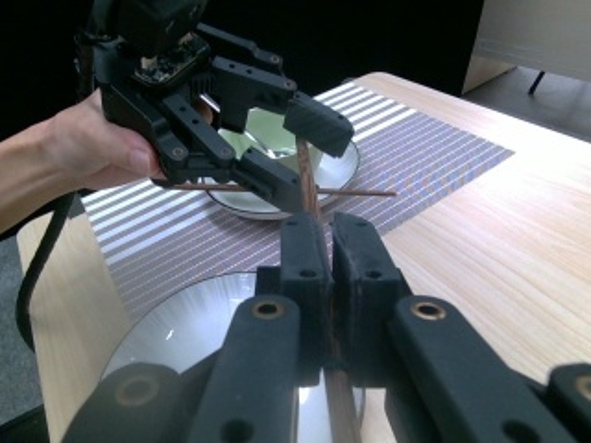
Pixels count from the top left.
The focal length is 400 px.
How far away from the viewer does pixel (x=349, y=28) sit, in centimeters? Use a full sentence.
Along the camera's viewing axis, pixel (x=349, y=28) is 163.9 centimeters out.
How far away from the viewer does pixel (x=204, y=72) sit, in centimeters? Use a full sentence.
Along the camera's viewing axis, pixel (x=204, y=72) is 22.6 centimeters out.
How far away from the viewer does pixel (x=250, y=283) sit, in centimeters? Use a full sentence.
Along the camera's viewing axis, pixel (x=250, y=283) is 32.7 centimeters out.
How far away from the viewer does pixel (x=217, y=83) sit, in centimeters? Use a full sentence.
Along the camera's viewing axis, pixel (x=217, y=83) is 23.2 centimeters out.
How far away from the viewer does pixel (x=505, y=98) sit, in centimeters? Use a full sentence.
Along the camera's viewing axis, pixel (x=505, y=98) is 187.4 centimeters out.
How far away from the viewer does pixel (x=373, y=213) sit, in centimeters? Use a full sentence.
Along the camera's viewing axis, pixel (x=373, y=213) is 42.2 centimeters out.
